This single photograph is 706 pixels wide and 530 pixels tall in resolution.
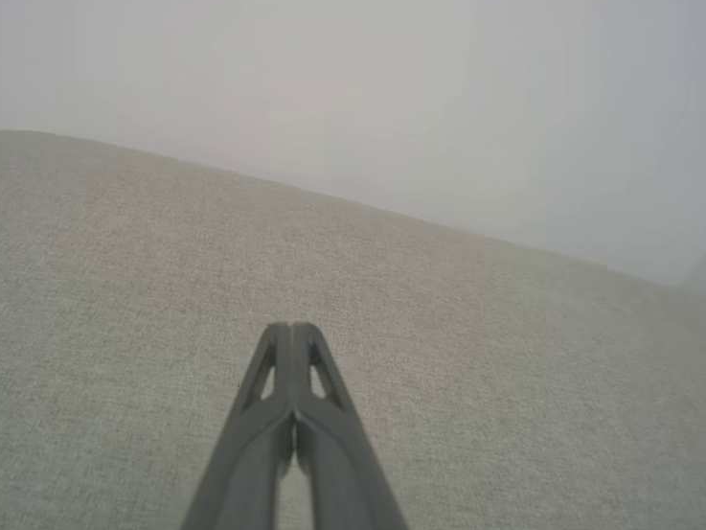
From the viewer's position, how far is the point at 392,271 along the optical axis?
321 mm

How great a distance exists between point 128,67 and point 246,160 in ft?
0.592

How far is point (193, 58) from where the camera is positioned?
534 millimetres

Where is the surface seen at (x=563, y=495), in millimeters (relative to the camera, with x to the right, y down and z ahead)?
(97, 107, 228)

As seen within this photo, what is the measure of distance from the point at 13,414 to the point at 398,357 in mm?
183

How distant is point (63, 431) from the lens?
6.96 inches

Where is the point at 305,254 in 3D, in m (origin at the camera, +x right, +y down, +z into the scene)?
(-0.032, -0.007, 0.310)

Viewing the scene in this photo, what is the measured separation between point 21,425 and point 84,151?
26.0 cm

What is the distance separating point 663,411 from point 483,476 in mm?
139

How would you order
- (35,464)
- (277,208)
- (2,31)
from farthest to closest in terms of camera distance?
(2,31), (277,208), (35,464)

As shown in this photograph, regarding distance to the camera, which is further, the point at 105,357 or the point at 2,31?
the point at 2,31

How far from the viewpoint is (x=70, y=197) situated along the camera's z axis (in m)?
0.300

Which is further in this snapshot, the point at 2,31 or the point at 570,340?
the point at 2,31

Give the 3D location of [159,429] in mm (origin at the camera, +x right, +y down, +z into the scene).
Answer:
(-82, 70, 191)

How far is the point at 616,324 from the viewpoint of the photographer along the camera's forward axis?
13.61 inches

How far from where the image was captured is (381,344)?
10.38 inches

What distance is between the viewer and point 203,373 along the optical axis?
21.7 cm

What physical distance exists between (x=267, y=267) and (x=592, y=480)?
0.204m

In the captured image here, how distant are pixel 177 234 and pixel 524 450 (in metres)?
0.232

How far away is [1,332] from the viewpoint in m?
0.202

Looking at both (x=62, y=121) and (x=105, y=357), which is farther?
(x=62, y=121)

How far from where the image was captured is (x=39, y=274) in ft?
0.773

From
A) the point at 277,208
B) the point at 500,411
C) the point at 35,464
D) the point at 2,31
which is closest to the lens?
the point at 35,464
